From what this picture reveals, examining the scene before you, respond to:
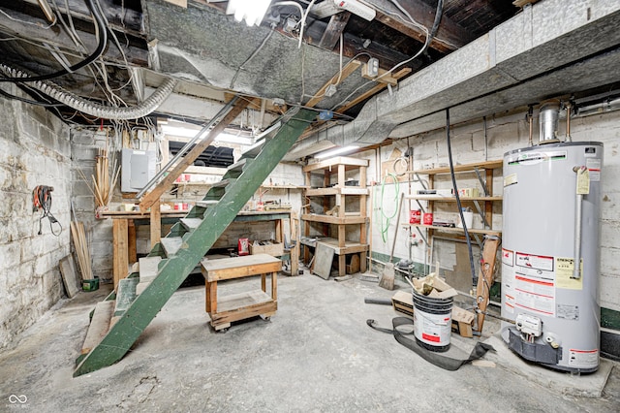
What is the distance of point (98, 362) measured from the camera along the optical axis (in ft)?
6.14

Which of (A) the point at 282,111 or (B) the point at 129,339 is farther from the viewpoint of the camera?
(A) the point at 282,111

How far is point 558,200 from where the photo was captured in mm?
1780

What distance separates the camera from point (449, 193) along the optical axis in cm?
284

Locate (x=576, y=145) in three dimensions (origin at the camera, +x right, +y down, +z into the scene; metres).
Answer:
(1.90, -0.43, 1.74)

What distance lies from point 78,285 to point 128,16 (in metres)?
3.76

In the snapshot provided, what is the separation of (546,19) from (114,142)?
4962mm

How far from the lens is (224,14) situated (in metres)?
1.43

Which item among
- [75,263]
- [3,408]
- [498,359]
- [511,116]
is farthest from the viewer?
[75,263]

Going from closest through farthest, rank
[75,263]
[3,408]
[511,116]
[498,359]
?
1. [3,408]
2. [498,359]
3. [511,116]
4. [75,263]

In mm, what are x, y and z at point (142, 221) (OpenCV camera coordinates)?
(-2423, 218, 3539)

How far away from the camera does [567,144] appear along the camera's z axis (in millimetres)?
1762

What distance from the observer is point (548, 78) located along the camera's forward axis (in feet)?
5.76

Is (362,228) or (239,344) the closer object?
(239,344)

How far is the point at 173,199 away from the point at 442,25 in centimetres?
427

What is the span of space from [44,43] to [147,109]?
36.5 inches

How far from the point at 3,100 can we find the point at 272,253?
3.41 meters

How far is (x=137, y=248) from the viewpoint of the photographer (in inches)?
157

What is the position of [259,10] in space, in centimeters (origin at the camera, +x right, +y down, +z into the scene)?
(-28, -107, 133)

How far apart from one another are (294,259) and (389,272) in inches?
64.9

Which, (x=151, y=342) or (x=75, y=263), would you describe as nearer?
(x=151, y=342)

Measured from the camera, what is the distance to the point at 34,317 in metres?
2.51

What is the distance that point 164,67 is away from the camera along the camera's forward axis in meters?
1.88
